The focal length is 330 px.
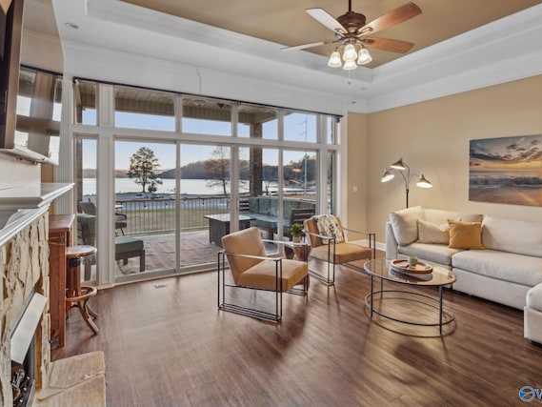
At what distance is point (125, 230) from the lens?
464 centimetres

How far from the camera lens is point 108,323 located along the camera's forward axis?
10.8 ft

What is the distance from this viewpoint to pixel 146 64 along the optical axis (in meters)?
4.38

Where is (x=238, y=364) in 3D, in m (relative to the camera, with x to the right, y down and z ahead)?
(-0.25, 1.26, 2.59)

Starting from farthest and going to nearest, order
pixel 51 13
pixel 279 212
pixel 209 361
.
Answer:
pixel 279 212
pixel 209 361
pixel 51 13

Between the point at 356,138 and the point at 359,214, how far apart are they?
153cm

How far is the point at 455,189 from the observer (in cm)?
514

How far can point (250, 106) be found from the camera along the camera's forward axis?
17.7 ft

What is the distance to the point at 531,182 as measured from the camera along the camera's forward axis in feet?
14.1

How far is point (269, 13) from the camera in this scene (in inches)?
140

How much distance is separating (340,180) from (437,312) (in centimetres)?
334

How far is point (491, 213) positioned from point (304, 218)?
2.95 metres

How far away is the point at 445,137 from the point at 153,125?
4494mm

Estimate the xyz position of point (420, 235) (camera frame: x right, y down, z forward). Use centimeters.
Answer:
(220, 48, 484)

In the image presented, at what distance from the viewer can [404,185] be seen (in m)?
5.97

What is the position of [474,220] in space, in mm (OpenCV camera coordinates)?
(2858, 240, 4604)

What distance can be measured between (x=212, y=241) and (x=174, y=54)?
9.27 feet

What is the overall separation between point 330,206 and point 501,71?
3429 mm

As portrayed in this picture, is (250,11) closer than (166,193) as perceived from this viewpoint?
Yes

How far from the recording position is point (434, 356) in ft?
8.88

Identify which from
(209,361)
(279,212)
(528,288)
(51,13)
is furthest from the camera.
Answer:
(279,212)

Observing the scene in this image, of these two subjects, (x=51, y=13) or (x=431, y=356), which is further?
(x=431, y=356)
